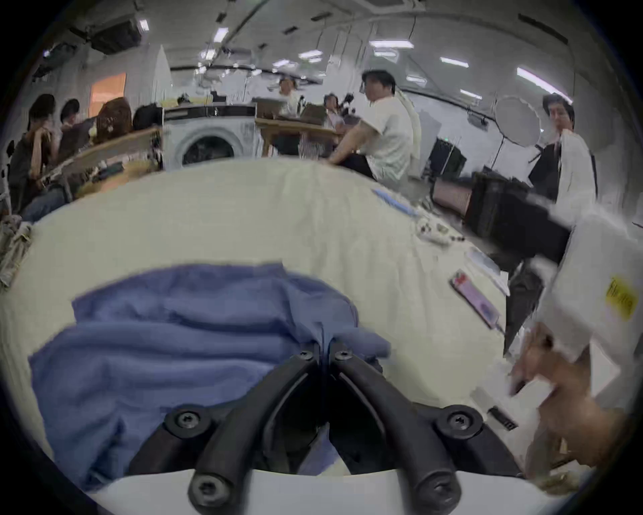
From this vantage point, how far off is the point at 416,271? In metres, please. About 0.374m.
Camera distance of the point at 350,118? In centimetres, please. Roughly 169.3cm from the viewpoint.
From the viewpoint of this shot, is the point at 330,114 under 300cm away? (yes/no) Yes.
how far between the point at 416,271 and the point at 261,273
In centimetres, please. They're about 31.0cm apart.
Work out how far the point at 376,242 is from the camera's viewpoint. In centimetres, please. Close to 41.7cm.
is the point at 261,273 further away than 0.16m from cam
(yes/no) Yes.
